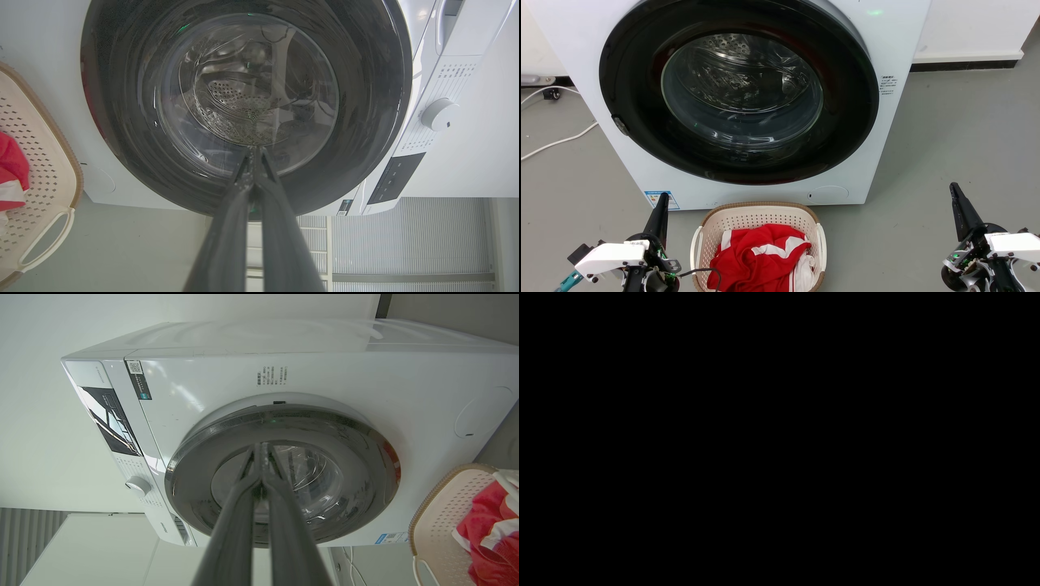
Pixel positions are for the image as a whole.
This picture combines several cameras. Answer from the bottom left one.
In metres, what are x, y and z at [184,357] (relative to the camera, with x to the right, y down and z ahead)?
(-0.115, -0.129, 0.313)

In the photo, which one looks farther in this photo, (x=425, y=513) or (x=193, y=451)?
(x=425, y=513)

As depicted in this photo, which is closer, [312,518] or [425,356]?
[425,356]

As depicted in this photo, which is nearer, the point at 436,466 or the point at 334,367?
the point at 334,367

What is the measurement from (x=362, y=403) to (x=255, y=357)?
0.677ft

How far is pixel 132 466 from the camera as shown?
0.460 meters

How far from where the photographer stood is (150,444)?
41.3 centimetres

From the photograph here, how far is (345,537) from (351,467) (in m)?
0.335

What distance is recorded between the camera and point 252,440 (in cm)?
33.0

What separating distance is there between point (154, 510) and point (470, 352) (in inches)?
30.00

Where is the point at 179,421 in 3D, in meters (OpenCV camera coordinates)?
(-0.145, -0.033, 0.371)

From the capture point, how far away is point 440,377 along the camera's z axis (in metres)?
0.330

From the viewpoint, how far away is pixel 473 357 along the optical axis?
31.3 centimetres

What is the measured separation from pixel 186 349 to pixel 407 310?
0.754m

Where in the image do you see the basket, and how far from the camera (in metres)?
(441, 521), 0.451 metres

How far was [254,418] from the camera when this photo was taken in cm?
30.5

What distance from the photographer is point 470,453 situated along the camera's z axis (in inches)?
16.87

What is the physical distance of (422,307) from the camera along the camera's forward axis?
577 mm
